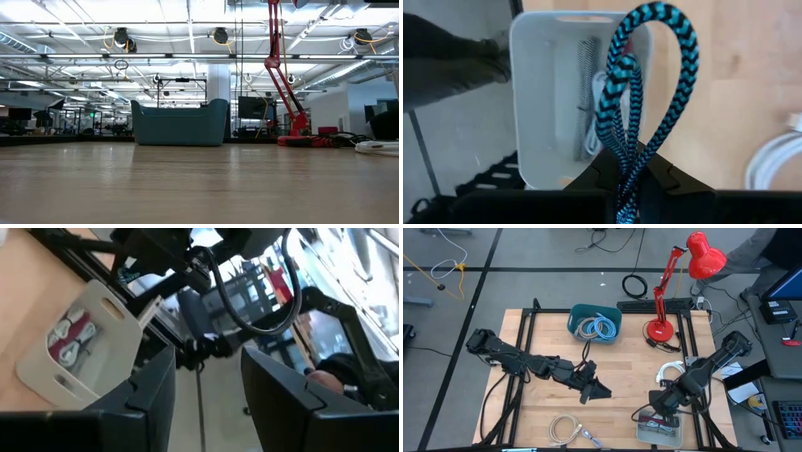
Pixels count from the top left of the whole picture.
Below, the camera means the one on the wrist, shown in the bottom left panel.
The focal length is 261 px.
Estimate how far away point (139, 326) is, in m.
0.514
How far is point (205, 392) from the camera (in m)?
2.771
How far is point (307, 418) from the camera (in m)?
0.059
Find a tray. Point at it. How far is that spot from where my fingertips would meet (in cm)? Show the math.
Where the fingertips would meet: at (207, 355), depth ≈ 11.0 cm
Tray: at (97, 316), depth ≈ 49.0 cm
Ahead = object depth - fingertip depth = 49.0 - 11.0 = 38.0 cm
Right of the fingertips ≈ -17.3 cm
Down from the fingertips ≈ -0.8 cm
Distance = sqrt(ahead^2 + right^2 + down^2) = sqrt(38.0^2 + (-17.3)^2 + (-0.8)^2) = 41.8 cm
